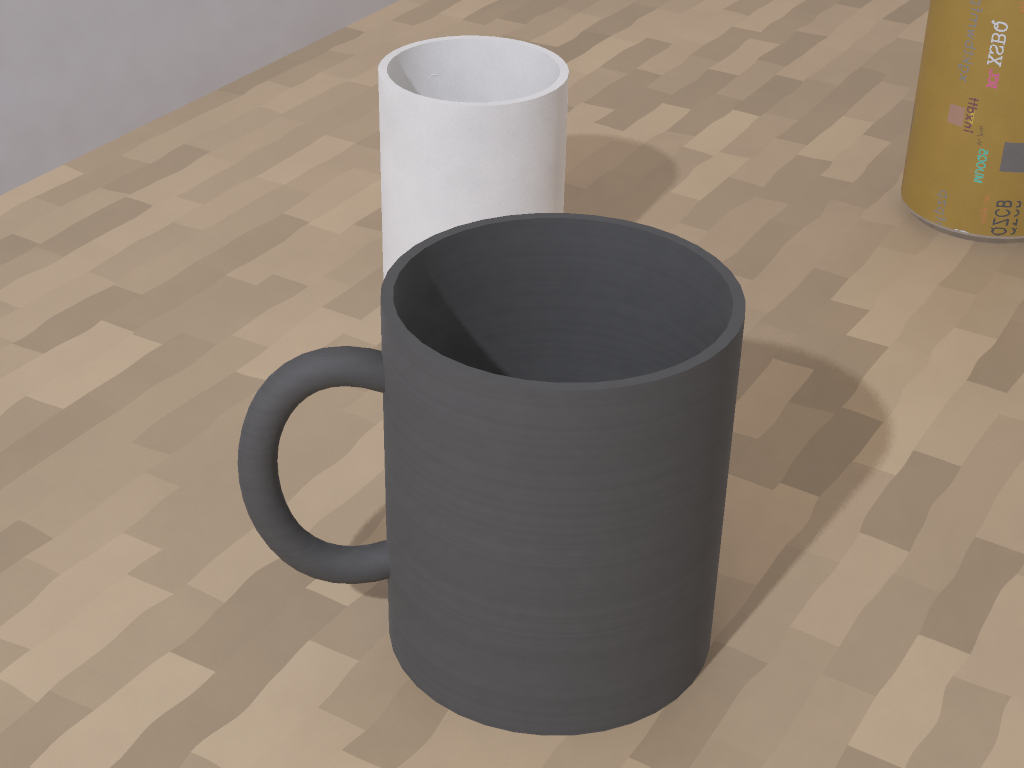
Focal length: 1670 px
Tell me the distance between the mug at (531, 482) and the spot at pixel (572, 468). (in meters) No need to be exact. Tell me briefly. Looks like 0.01 m.
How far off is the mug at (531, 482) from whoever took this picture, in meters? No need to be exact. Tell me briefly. Approximately 0.38 m.
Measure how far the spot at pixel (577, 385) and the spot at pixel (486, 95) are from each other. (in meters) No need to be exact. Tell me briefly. Close to 0.27 m.
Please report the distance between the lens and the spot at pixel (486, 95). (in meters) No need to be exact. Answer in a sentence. The camera is 0.61 m from the spot at pixel (486, 95).
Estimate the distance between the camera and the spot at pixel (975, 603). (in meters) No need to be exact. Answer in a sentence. It's roughly 0.47 m from the lens.
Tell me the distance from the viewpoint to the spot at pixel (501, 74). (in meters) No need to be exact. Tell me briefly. 0.60 m from the camera.
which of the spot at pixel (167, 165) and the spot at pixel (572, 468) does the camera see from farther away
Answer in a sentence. The spot at pixel (167, 165) is the more distant one.
